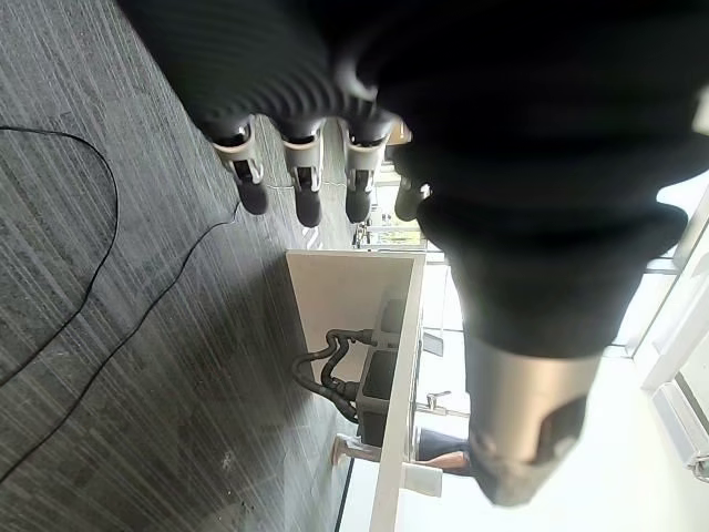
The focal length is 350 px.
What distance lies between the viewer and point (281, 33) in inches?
2.74

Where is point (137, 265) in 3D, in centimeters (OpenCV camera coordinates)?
(-55.9, -5.2, 87.1)

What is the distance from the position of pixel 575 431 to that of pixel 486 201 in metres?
0.094

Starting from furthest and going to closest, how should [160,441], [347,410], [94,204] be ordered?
[347,410], [160,441], [94,204]

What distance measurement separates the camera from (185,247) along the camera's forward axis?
1.031 meters

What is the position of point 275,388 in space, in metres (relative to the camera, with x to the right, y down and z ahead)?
(-0.417, 0.494, 1.677)

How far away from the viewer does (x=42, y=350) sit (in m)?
0.670

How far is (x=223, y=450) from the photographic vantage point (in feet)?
4.239

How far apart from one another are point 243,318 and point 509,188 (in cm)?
138.7

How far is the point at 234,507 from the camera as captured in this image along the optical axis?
4.556ft

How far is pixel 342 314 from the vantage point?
6.107 feet

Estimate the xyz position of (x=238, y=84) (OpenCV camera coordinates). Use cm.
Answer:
(-2.8, -4.7, 8.0)

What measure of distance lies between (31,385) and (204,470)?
697 millimetres

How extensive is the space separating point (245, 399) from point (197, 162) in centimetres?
91.1

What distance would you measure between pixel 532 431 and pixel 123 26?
43.27 inches

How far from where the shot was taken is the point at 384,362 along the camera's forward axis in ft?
4.006

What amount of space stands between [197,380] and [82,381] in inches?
15.31

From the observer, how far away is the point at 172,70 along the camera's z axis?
0.261 feet

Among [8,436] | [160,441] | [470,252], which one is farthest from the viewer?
[160,441]

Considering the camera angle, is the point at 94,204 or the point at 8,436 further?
the point at 94,204

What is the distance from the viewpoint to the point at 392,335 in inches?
51.93

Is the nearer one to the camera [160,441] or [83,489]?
[83,489]
